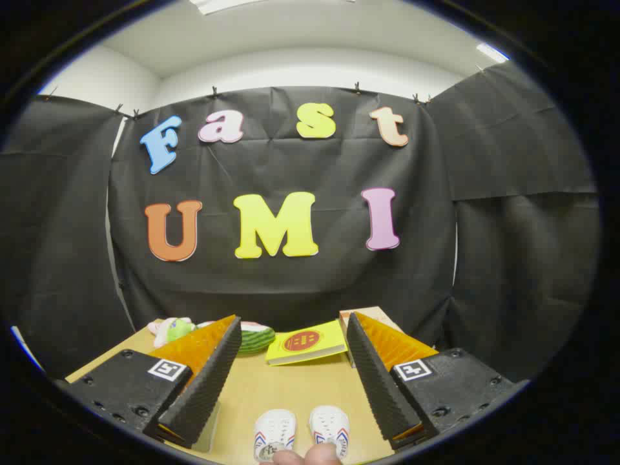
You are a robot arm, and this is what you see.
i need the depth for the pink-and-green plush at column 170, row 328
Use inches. 21.5in
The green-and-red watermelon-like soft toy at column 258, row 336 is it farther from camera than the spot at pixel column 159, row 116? no
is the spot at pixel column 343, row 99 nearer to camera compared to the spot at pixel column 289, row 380 no
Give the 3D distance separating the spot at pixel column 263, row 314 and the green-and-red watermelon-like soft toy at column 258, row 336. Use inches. 8.8in
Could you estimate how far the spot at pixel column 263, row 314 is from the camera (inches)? 32.5in
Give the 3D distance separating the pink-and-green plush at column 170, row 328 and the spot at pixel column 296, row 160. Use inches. 37.1in
